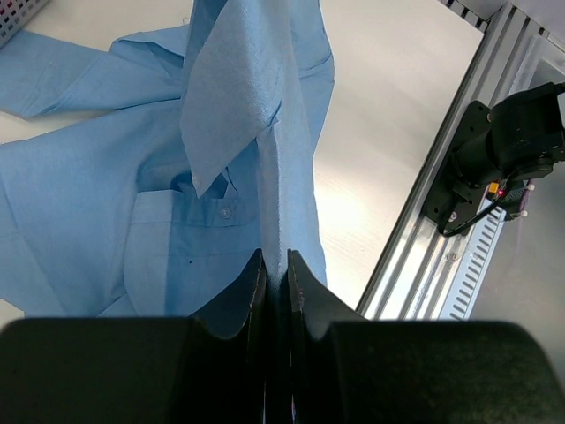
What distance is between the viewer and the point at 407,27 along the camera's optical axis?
0.507 metres

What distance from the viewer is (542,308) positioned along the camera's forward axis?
467 mm

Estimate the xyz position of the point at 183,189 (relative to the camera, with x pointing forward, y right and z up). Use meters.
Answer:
(0.374, -0.110, 0.028)

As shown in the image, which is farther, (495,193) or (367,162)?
(495,193)

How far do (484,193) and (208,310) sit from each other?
1.611ft

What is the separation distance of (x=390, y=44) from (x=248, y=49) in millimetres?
446

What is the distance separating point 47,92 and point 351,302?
0.417 metres

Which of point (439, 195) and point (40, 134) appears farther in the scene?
point (439, 195)

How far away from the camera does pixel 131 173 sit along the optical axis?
1.229 ft

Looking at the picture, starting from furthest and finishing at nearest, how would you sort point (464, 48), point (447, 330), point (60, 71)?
point (464, 48), point (60, 71), point (447, 330)

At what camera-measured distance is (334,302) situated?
89mm

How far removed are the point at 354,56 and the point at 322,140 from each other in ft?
0.453

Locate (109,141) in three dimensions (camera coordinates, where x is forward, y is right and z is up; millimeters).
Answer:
(374, -192, 80)

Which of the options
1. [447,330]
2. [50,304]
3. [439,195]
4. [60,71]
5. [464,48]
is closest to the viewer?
[447,330]

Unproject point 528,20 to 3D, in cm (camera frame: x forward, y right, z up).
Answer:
(56.7, 40.7, 32.4)

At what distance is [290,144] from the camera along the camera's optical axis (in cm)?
14.6

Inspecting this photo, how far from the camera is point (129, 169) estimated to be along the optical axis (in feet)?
1.233

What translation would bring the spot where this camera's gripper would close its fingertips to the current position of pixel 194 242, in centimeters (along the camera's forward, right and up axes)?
(21.5, -9.2, -0.9)

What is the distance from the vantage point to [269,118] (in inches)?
5.18

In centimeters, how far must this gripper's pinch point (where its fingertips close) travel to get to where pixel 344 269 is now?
27.8

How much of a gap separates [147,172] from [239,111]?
26.1 centimetres

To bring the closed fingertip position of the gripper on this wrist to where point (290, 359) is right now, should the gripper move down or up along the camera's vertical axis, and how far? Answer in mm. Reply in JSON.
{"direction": "down", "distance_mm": 23}

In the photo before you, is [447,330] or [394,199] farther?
[394,199]

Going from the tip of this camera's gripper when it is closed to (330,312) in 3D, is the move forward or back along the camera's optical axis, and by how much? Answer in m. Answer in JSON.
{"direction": "back", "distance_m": 0.068}

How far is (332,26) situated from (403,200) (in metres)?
0.261

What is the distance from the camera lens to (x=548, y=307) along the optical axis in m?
0.470

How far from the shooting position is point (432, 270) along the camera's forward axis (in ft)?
1.435
